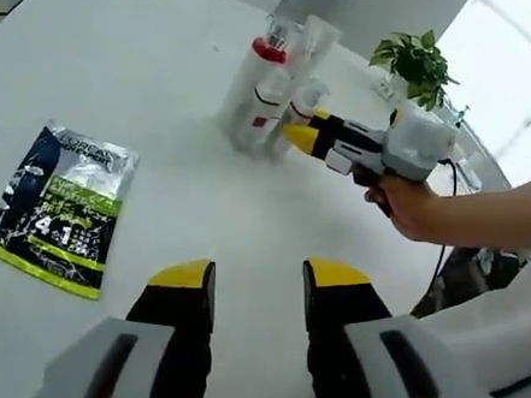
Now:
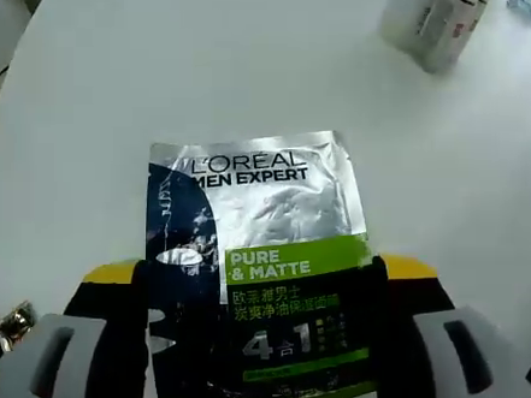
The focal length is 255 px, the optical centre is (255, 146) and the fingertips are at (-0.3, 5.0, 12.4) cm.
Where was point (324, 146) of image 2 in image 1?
[127, 157]
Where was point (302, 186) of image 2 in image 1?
[103, 168]
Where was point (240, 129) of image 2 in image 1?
[96, 133]
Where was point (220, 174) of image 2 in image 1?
[71, 146]
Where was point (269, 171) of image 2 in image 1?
[92, 154]
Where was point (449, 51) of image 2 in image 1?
[257, 139]
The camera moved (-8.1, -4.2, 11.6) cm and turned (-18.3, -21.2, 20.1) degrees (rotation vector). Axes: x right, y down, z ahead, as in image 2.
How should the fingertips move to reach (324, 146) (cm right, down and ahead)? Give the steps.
Match in image 1: (127, 157)
Lens distortion: too large to triangulate
Depth by eye ≈ 15.6 cm
Right of the camera = (x - centre x) · depth / focal length = (324 - 255) · 15.6 / 255 = 4.2 cm
Down from the camera = (y - centre y) · depth / focal length = (146 - 146) · 15.6 / 255 = 0.0 cm
From the fingertips = (right, down, depth) - fingertips = (4.2, 0.0, 15.6) - (-0.3, 5.0, 12.4) = (4.5, -5.0, 3.2) cm
Would closing now pinch that exact spot? no
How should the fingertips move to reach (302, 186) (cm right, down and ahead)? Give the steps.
Match in image 1: (103, 168)
Lens distortion: too large to triangulate
Depth by eye ≈ 14.2 cm
Right of the camera = (x - centre x) · depth / focal length = (302 - 255) · 14.2 / 255 = 2.6 cm
Down from the camera = (y - centre y) · depth / focal length = (186 - 146) · 14.2 / 255 = 2.2 cm
From the fingertips = (right, down, depth) - fingertips = (2.6, 2.2, 14.2) - (-0.3, 5.0, 12.4) = (2.9, -2.8, 1.8) cm
Would closing now pinch that exact spot? no
